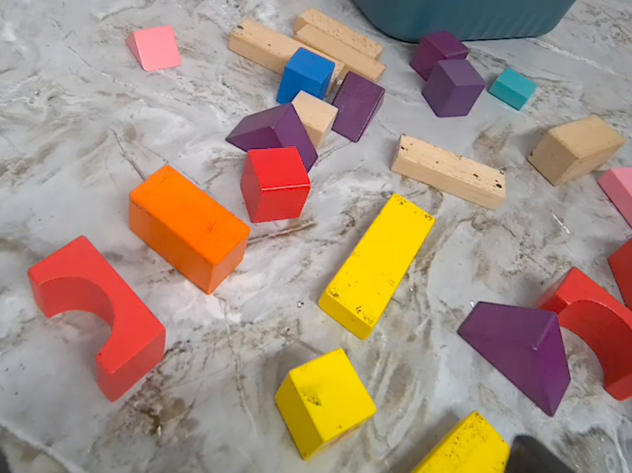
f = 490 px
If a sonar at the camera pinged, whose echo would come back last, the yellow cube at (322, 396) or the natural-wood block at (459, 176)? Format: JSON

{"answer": "the natural-wood block"}

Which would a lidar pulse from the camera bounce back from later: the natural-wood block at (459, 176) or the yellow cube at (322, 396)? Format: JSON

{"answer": "the natural-wood block"}

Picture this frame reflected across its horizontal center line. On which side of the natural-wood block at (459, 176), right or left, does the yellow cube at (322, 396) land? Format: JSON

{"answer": "left"}

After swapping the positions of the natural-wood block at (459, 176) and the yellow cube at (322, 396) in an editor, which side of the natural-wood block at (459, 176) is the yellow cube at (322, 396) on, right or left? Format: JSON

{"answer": "right"}

